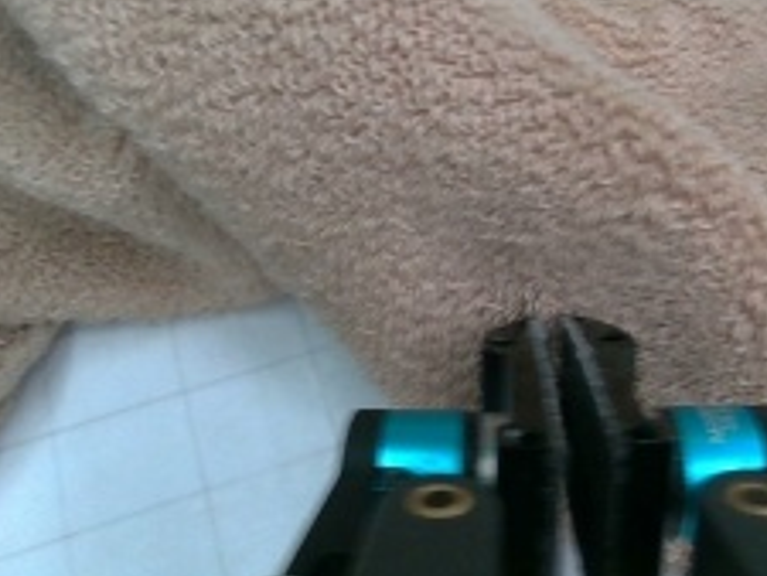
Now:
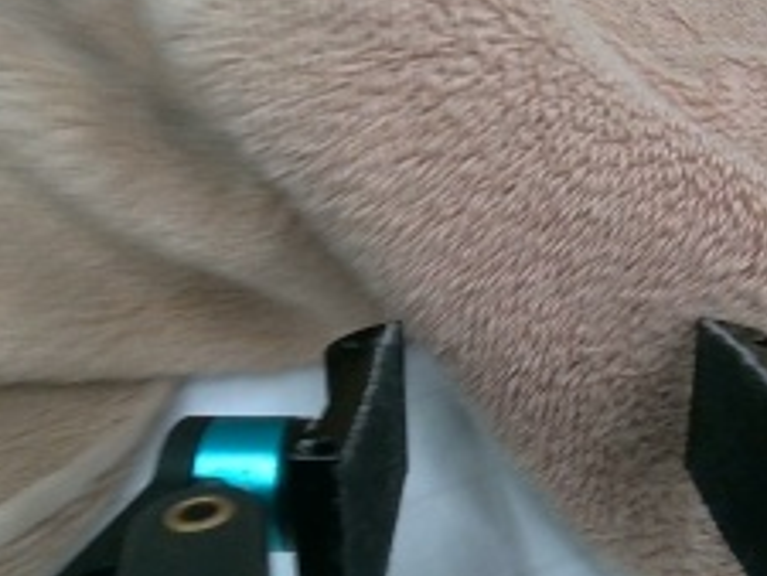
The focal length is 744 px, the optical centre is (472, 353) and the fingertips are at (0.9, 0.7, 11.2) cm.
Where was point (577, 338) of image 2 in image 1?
[443, 274]
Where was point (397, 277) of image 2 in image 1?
[249, 221]
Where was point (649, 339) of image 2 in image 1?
[516, 279]
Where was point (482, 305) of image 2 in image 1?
[343, 248]
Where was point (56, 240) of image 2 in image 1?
out of view
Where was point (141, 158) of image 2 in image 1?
out of view
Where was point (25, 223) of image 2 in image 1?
out of view
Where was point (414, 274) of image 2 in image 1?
[266, 218]
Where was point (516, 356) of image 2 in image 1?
[388, 294]
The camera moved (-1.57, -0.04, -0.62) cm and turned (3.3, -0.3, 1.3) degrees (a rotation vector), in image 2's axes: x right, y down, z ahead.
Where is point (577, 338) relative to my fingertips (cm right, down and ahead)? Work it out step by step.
Match in image 1: (443, 274)
Lens distortion: small
Corrected for the turn = (443, 274) rotated by (-3.3, 0.3, -1.3) degrees = (446, 318)
Shift in x = 446 − 577 = -131 px
Pixels from centre = 446 − 472 = -26 px
Depth = (focal length × move right − pixels from centre × move ahead) / shift = (744 × (-1.57) − (-26) × (-0.62)) / (-131) = (-1168.08 − 16.12) / (-131) = -1184.2 / (-131) = 9.0 cm
Right of the camera = (x − centre x) × depth / focal length = (577 − 472) × 9.0 / 744 = 1.3 cm
Down from the camera = (y − centre y) × depth / focal length = (338 − 353) × 9.0 / 744 = -0.2 cm
From the fingertips = (right, down, depth) − fingertips = (1.3, -0.2, 9.0) − (0.9, 0.7, 11.2) = (0.4, -0.9, -2.2) cm
Would the fingertips close on that exact spot? maybe
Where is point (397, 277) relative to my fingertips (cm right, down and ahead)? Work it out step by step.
Match in image 1: (249, 221)
Lens distortion: small
Corrected for the turn = (249, 221) rotated by (-3.3, 0.3, -1.3) degrees = (253, 270)
Shift in x = 253 − 397 = -144 px
Pixels from centre = 253 − 472 = -219 px
Depth = (focal length × move right − pixels from centre × move ahead) / shift = (744 × (-1.57) − (-219) × (-0.62)) / (-144) = (-1168.08 − 135.78) / (-144) = -1303.86 / (-144) = 9.1 cm
Right of the camera = (x − centre x) × depth / focal length = (397 − 472) × 9.1 / 744 = -0.9 cm
Down from the camera = (y − centre y) × depth / focal length = (277 − 353) × 9.1 / 744 = -0.9 cm
From the fingertips = (right, down, depth) − fingertips = (-0.9, -0.9, 9.1) − (0.9, 0.7, 11.2) = (-1.8, -1.6, -2.1) cm
Would the fingertips close on that exact spot? no
